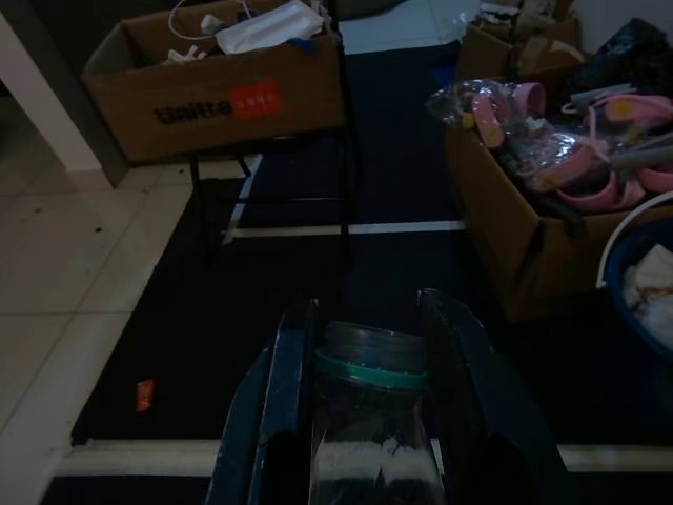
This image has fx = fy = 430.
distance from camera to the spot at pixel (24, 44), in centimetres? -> 129.1 cm
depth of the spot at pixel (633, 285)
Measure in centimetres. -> 69.8 cm
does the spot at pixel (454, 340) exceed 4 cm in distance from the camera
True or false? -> true
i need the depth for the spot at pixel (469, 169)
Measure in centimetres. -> 97.5 cm
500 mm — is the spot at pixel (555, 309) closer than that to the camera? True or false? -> false
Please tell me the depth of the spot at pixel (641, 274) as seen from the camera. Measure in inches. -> 28.1 in
